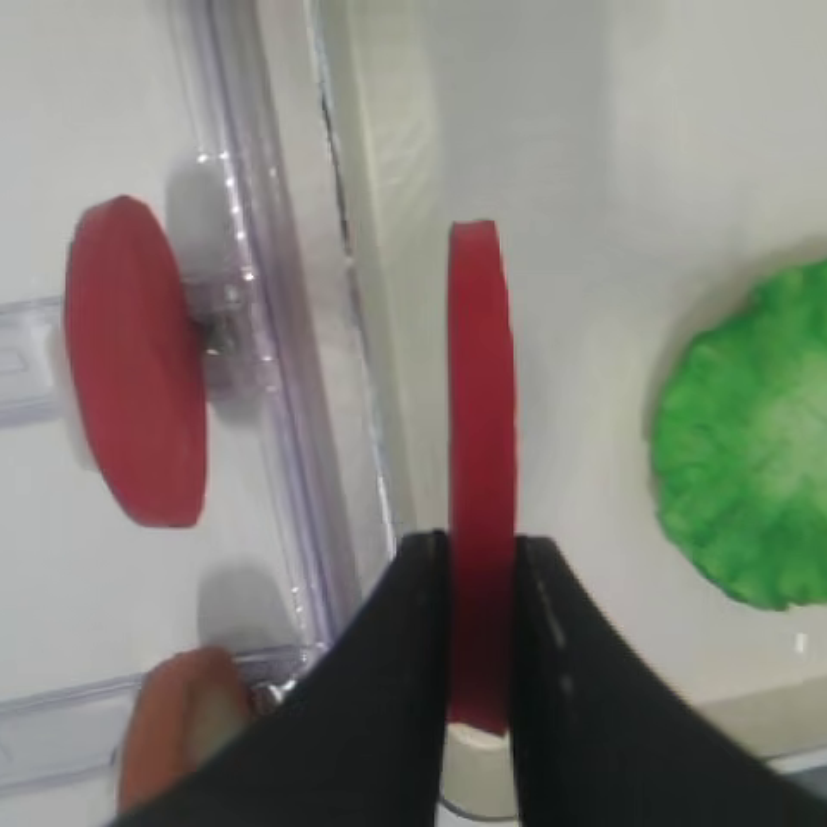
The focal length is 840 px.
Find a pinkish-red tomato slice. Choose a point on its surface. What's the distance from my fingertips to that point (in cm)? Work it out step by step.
Where the fingertips would meet: at (481, 569), depth ≈ 12.1 cm
Pinkish-red tomato slice: at (481, 416), depth ≈ 10.7 cm
Ahead = object depth - fingertip depth = 10.7 - 12.1 = -1.4 cm
Right of the fingertips ≈ 0.0 cm
Down from the fingertips ≈ -2.3 cm
Total distance = sqrt(ahead^2 + right^2 + down^2) = sqrt((-1.4)^2 + 0.0^2 + (-2.3)^2) = 2.7 cm
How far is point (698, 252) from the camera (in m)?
0.258
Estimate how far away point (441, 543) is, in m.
0.113
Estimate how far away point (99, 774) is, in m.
0.286
